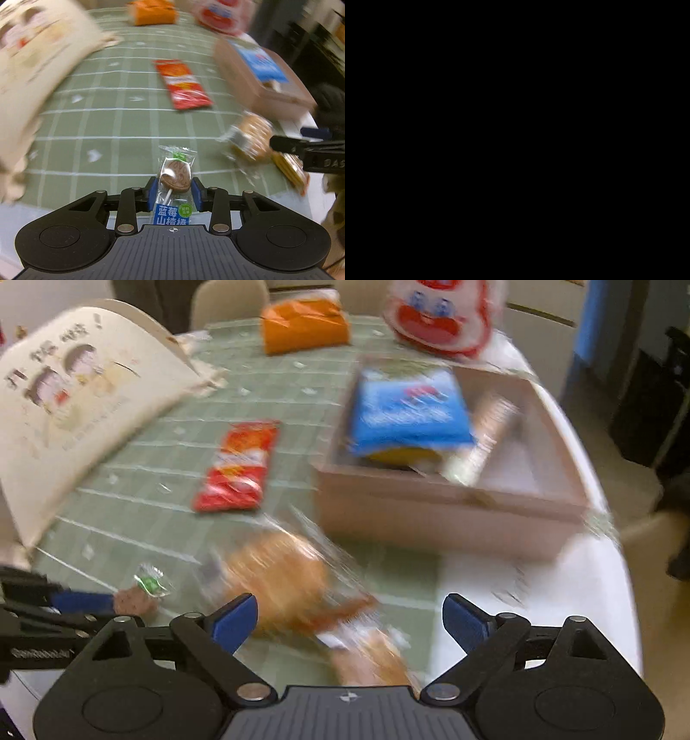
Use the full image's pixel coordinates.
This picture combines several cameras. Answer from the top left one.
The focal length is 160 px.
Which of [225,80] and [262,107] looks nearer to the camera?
[262,107]

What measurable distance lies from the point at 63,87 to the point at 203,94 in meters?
0.249

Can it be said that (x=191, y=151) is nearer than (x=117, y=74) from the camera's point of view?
Yes

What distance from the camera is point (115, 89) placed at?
0.790 feet

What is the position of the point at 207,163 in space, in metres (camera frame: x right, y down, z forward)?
(0.044, 0.027, 0.202)

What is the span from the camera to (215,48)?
321 millimetres

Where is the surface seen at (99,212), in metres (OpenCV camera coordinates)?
(-0.038, 0.036, 0.071)

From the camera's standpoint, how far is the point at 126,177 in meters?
0.175

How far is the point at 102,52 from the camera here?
29.3cm

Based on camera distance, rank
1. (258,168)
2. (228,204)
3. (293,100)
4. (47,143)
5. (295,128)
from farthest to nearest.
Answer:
(295,128)
(293,100)
(258,168)
(47,143)
(228,204)

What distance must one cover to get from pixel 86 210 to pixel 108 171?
104 millimetres

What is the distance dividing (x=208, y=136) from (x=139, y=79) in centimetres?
15.2

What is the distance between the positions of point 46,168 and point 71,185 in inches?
1.90

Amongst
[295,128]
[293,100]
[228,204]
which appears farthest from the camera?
[295,128]

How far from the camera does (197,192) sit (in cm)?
11.4

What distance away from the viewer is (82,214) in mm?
63

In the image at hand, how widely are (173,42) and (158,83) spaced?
191 millimetres

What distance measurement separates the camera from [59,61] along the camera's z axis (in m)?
0.202

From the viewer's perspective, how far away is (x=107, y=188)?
165 millimetres

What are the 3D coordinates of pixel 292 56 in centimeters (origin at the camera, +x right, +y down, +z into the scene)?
(170.3, -123.4, 160.1)

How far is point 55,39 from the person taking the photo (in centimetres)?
18.4

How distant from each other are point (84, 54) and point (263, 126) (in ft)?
1.161

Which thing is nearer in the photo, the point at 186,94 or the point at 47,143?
the point at 47,143
